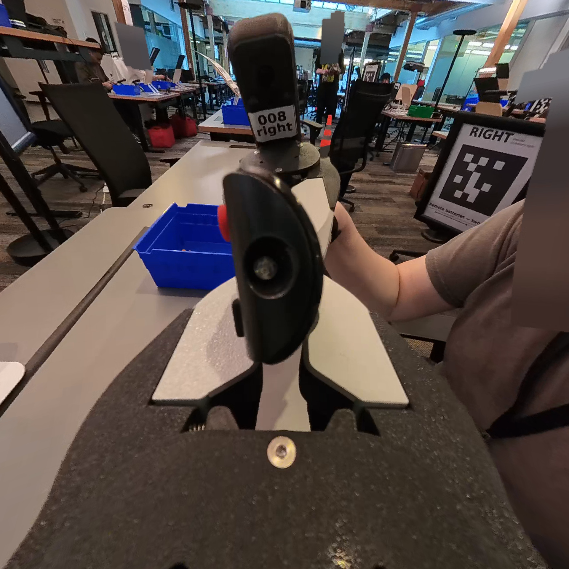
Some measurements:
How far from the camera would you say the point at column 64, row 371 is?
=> I'd estimate 354mm.
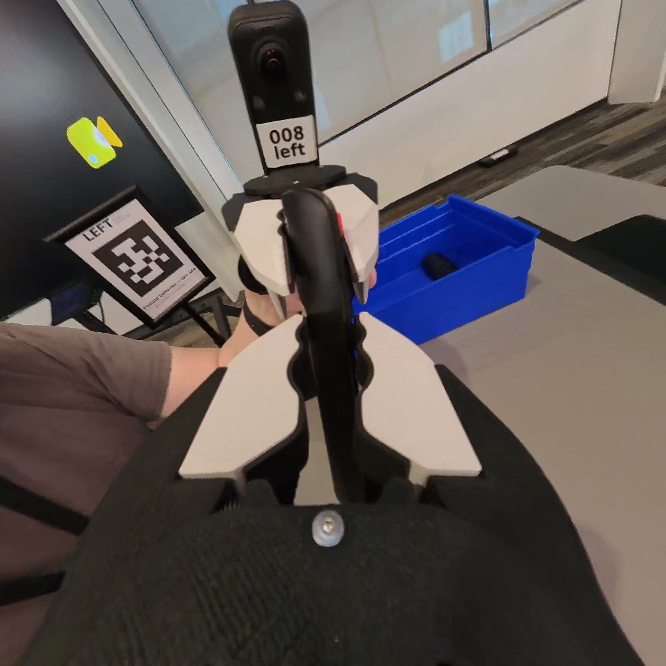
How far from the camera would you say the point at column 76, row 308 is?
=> I'd estimate 1361mm.
